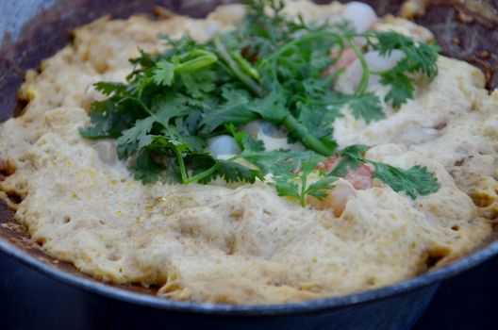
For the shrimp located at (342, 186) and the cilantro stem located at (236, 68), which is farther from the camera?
The cilantro stem.

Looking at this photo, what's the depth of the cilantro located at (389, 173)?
Approx. 51.1 centimetres.

